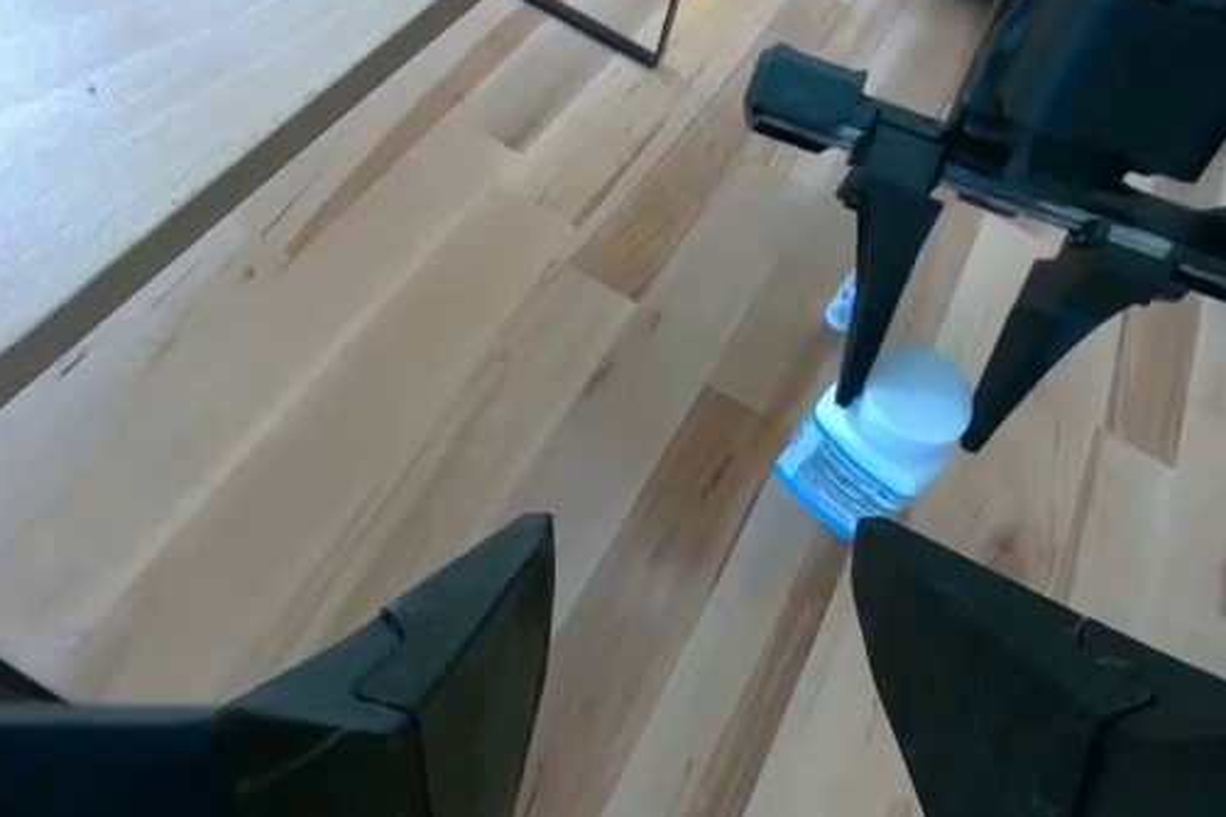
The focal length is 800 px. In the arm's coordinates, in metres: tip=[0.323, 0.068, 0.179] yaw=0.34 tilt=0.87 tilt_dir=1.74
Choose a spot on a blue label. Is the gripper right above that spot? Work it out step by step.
Blue label: pixel (855, 473)
Going straight down, the gripper lands at: (567, 738)
Gap right in the image ≈ 0.099 m
Gap up in the image ≈ 0.090 m
Image right, in the arm's axes = (cos(yaw), sin(yaw)) = (cos(0.34), sin(0.34)) = (0.943, 0.333)
Image up, in the arm's axes = (-sin(yaw), cos(yaw)) = (-0.333, 0.943)
Move = gap right × image right + gap up × image up = 0.099 × (0.943, 0.333) + 0.090 × (-0.333, 0.943) = (0.063, 0.118) m
Goal = tip + move = (0.323, 0.068) + (0.063, 0.118) = (0.386, 0.186) m
Distance to move = √(0.063² + 0.118²) = 0.134 m
Lined up (within 0.02 m)? 0.134 ≥ 0.02, so no
